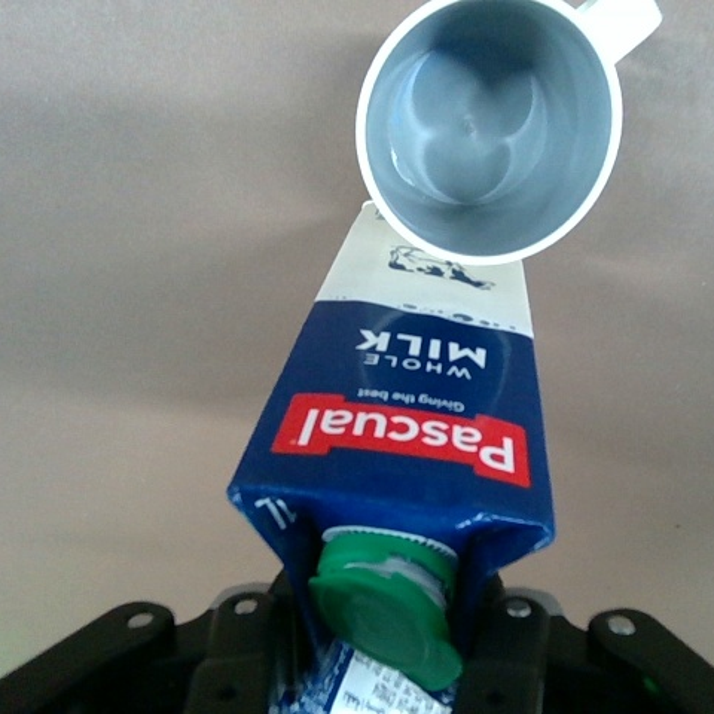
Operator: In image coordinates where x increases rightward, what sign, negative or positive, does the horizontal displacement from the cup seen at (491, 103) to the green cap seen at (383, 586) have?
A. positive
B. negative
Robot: B
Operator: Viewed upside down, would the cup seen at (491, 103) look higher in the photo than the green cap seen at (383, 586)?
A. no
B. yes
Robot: A
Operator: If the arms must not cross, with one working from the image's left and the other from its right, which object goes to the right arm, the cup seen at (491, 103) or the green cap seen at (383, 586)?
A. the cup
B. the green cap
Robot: A
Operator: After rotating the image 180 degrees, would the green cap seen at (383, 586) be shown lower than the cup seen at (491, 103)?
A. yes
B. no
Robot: B
